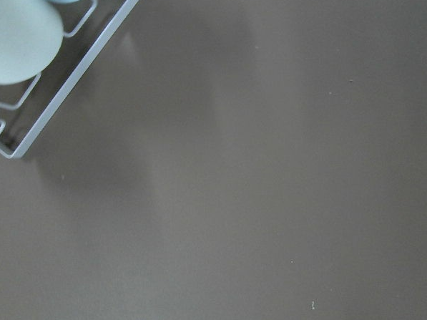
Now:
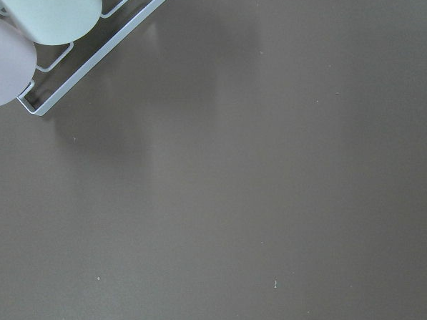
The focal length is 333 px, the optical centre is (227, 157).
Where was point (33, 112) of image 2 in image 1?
[11, 154]
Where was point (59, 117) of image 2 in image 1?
[41, 157]
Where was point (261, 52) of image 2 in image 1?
[255, 47]
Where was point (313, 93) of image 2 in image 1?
[321, 84]
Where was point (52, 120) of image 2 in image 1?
[34, 160]
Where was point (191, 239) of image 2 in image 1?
[211, 268]
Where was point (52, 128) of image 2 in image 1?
[35, 170]
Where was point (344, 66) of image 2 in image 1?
[352, 48]
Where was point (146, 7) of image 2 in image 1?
[116, 16]
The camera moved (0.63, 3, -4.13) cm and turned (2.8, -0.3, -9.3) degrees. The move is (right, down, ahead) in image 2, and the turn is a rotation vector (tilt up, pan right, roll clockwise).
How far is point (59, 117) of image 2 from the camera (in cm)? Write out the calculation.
Match in image 1: (41, 157)
Lens distortion: small
Corrected for the turn = (41, 157) rotated by (-2.8, 0.3, 9.3) degrees = (45, 143)
Shift in y = 143 − 117 = 26 px
Pixels from centre = 143 − 157 = -14 px
Depth = (focal length × move down − pixels from centre × move ahead) / shift = (333 × 3 − (-14) × (-4.13)) / 26 = (999 − 57.82) / 26 = 941.18 / 26 = 36.2 cm
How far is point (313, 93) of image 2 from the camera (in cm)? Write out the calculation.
Match in image 1: (321, 84)
Lens distortion: small
Corrected for the turn = (321, 84) rotated by (-2.8, 0.3, 9.3) degrees = (331, 117)
Shift in y = 117 − 93 = 24 px
Pixels from centre = 117 − 157 = -40 px
Depth = (focal length × move down − pixels from centre × move ahead) / shift = (333 × 3 − (-40) × (-4.13)) / 24 = (999 − 165.2) / 24 = 833.8 / 24 = 34.7 cm
